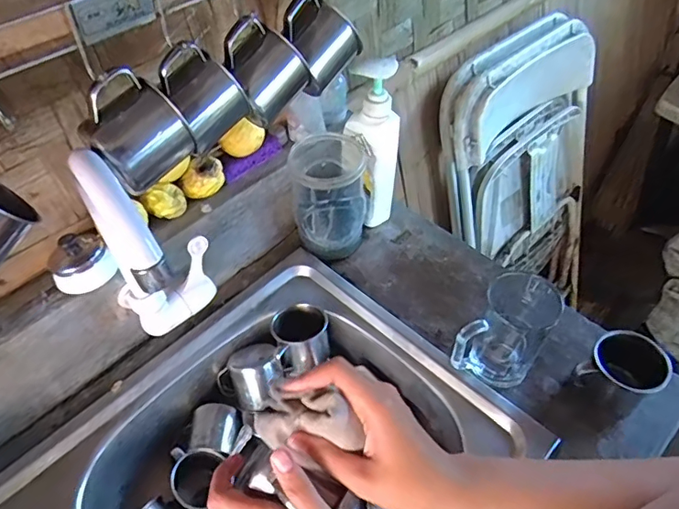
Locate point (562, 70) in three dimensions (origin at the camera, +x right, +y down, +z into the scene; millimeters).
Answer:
(462, -382, 1082)

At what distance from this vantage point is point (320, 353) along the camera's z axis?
663mm

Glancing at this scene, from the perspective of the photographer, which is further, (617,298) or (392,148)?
(617,298)

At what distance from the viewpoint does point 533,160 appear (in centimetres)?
107.4

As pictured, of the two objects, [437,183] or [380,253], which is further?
[437,183]

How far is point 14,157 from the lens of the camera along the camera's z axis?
52.7 centimetres

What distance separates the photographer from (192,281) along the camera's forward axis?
58.2 centimetres

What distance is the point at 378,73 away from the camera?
0.606 meters

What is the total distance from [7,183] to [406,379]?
1.634 ft

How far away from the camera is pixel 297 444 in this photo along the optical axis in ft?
1.180

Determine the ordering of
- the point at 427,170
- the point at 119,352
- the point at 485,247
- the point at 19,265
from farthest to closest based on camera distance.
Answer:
1. the point at 485,247
2. the point at 427,170
3. the point at 119,352
4. the point at 19,265

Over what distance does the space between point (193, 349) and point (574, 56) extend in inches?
37.21

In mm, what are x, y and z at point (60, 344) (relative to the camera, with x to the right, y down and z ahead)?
(-315, 102, 574)

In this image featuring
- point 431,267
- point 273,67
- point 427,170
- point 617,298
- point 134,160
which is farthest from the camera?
point 617,298

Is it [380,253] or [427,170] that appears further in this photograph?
[427,170]

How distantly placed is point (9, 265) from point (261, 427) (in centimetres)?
38.5

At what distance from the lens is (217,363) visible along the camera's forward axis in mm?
668

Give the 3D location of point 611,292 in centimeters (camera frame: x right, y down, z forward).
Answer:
(81.4, 11.4, 156.3)

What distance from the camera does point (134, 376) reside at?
0.612 m

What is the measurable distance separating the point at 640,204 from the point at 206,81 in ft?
5.190

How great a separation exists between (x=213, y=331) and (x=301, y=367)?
0.405 feet

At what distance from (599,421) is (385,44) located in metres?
0.624

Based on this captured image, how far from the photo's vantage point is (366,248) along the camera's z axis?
0.744 m
